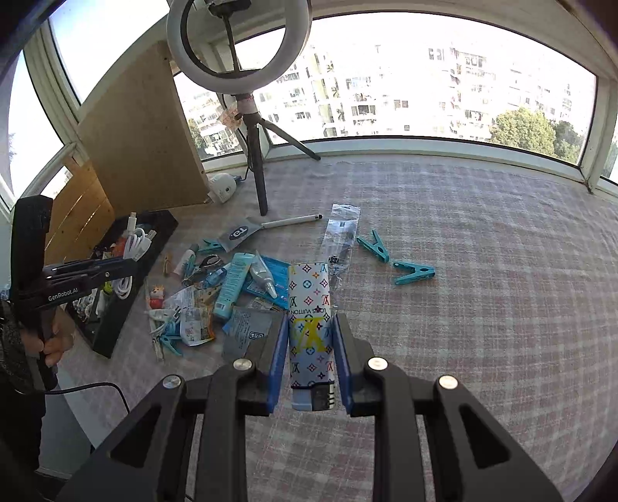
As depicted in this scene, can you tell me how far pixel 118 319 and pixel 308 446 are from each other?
42.0 centimetres

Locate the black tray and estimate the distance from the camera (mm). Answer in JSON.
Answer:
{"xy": [155, 247], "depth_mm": 441}

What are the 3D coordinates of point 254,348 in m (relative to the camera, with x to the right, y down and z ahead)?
(-0.022, 0.036, 0.088)

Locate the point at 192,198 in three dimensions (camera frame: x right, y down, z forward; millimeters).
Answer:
(-283, -143, 515)

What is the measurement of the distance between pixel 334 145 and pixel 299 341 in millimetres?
474

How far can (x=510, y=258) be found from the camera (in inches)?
9.91

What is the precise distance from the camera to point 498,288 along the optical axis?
0.773 feet

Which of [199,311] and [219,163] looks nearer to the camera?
[199,311]

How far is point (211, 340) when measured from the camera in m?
0.295

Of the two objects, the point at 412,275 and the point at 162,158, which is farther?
the point at 162,158

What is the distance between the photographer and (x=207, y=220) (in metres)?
0.470

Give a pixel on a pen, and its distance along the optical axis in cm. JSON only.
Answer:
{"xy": [294, 221], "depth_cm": 38.9}

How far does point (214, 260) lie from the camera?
0.369m

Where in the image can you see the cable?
(135,241)

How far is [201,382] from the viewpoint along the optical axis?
7.1 cm

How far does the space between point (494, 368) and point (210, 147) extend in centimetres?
76.3

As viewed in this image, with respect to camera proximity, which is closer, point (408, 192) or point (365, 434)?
point (365, 434)

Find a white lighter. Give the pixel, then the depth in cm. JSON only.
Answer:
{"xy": [309, 294], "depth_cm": 12.4}

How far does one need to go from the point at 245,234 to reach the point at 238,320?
0.495 feet

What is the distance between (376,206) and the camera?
1.214 ft

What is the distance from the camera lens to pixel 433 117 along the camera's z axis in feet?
1.248
